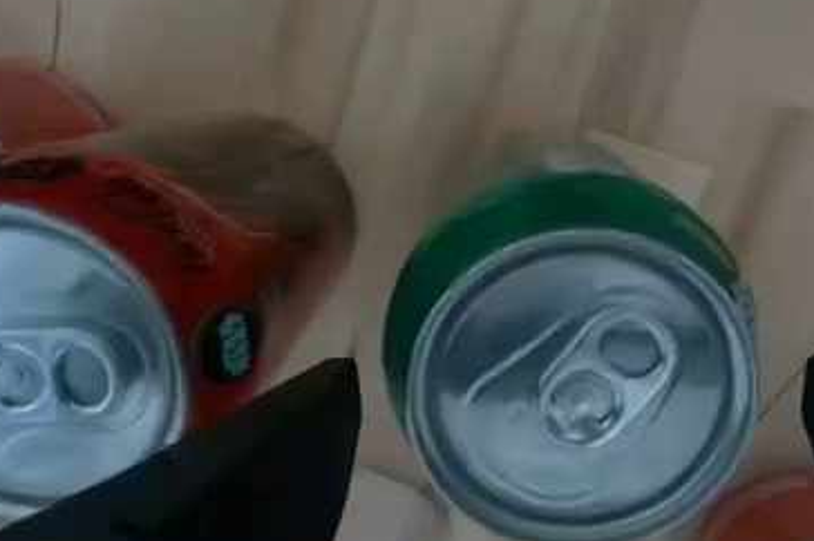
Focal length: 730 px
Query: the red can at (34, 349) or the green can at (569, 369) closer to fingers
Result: green can
